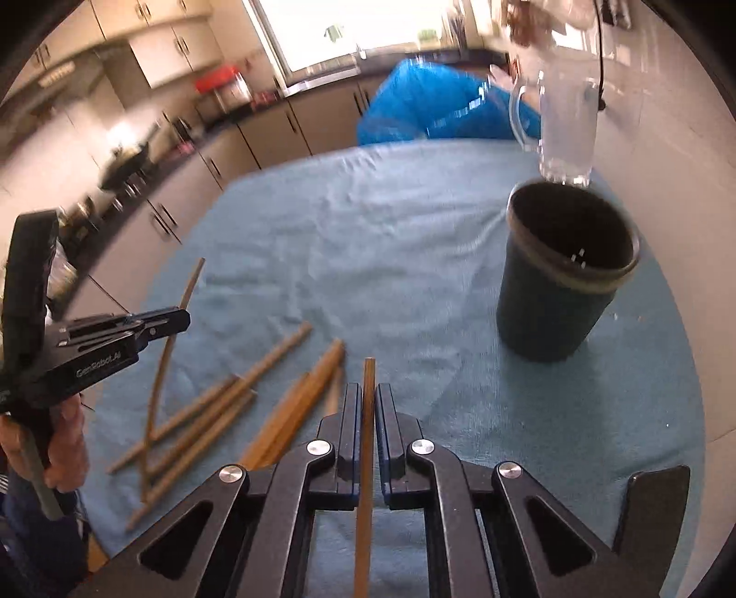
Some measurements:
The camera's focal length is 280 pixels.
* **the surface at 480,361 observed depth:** 18.7 cm
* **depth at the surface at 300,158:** 137.8 cm
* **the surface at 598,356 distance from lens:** 15.7 cm
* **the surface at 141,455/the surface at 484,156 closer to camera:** The surface at 141,455
